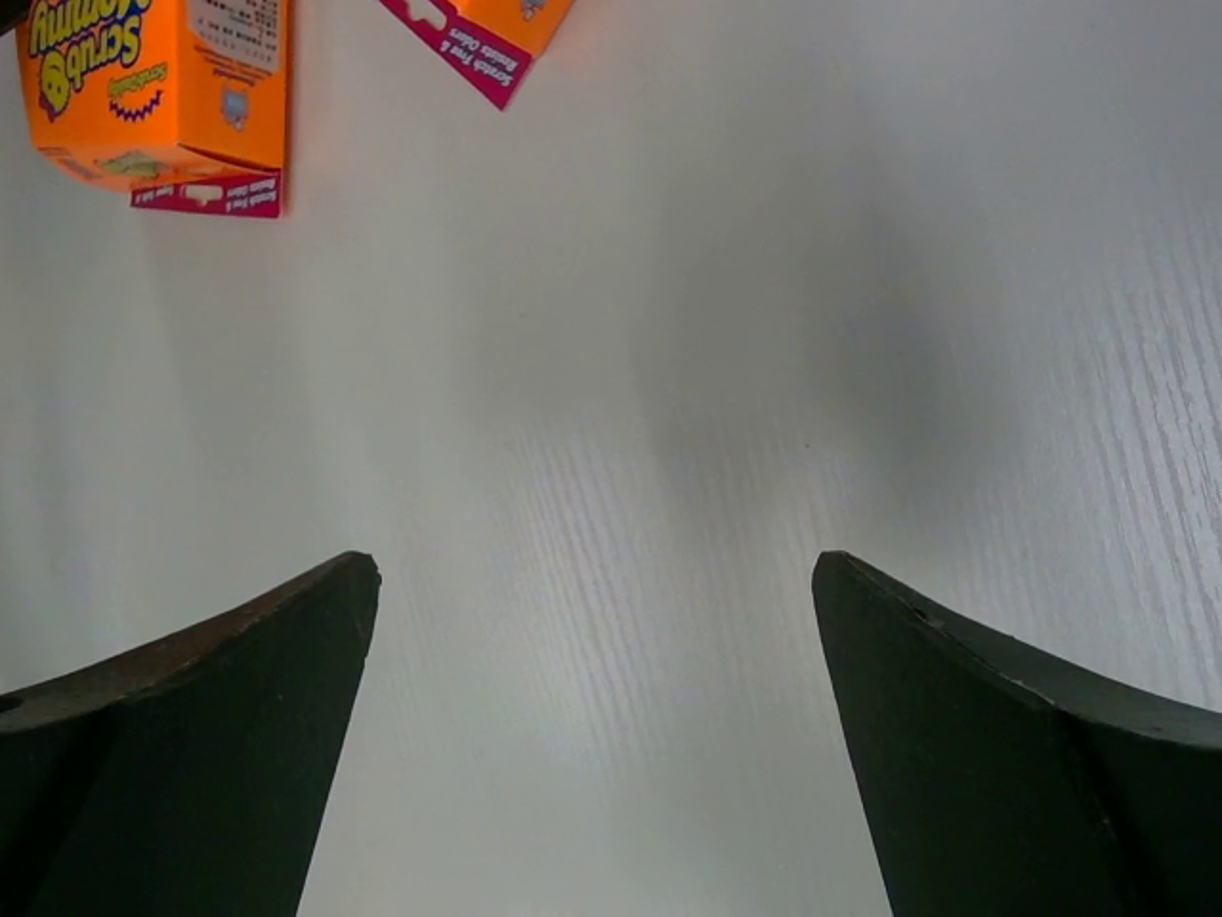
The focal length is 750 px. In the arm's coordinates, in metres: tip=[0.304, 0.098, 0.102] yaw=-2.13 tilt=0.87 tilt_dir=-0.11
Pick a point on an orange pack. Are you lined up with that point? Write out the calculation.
Orange pack: at (149, 94)
Going straight down, the gripper lands at: (728, 502)
Error right in the picture ≈ -0.190 m
Error up in the picture ≈ 0.132 m
Picture right, in the arm's axes = (cos(yaw), sin(yaw)) = (cos(-2.13), sin(-2.13)) = (-0.531, -0.848)
Picture up, in the arm's axes = (-sin(yaw), cos(yaw)) = (0.848, -0.531)
Move = error right × picture right + error up × picture up = -0.190 × (-0.531, -0.848) + 0.132 × (0.848, -0.531) = (0.213, 0.091) m
New position = tip + move = (0.304, 0.098) + (0.213, 0.091) = (0.517, 0.189) m
Distance to move = √(0.213² + 0.091²) = 0.232 m
Lined up (within 0.02 m)? 0.232 ≥ 0.02, so no
